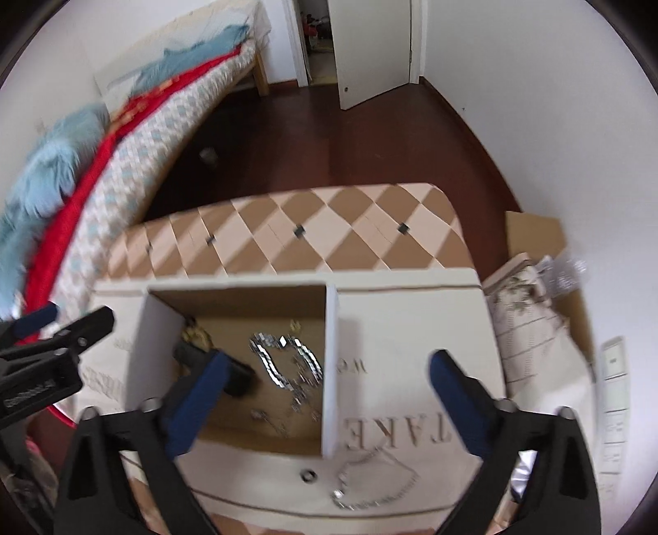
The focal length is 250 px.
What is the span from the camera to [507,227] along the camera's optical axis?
52.1cm

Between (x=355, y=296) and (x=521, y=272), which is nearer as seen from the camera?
(x=355, y=296)

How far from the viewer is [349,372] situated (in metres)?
0.218

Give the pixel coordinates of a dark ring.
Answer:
(307, 475)

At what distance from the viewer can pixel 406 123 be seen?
45.75 inches

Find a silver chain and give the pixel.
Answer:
(370, 482)

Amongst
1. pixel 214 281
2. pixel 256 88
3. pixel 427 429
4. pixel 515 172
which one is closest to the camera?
pixel 427 429

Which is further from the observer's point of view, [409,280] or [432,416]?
[409,280]

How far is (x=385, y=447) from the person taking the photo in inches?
7.18

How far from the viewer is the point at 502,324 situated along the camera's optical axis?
471mm

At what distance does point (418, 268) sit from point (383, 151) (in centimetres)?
99.3

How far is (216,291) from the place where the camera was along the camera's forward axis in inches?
7.83

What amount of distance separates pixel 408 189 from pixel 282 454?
32.3 cm

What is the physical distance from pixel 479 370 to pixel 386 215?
0.205 m

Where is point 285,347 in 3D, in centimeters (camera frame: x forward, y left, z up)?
(23.3, 4.0, -6.4)

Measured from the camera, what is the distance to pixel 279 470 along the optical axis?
18.0 cm

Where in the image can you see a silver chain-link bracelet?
[284, 358]

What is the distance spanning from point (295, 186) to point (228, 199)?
0.297m

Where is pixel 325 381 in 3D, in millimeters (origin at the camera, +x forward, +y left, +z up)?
(150, 1, -63)

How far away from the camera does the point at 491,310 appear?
51.0 centimetres
